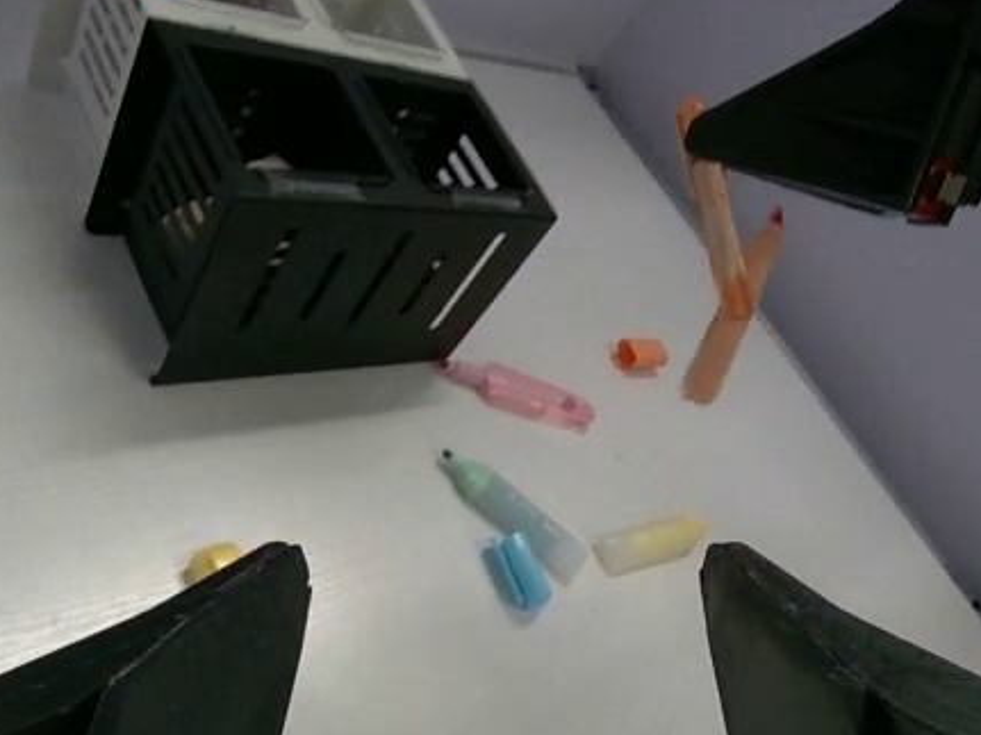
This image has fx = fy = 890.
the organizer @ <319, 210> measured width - 22 centimeters
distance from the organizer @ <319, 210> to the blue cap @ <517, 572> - 21 centimeters
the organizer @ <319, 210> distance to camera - 38 centimeters
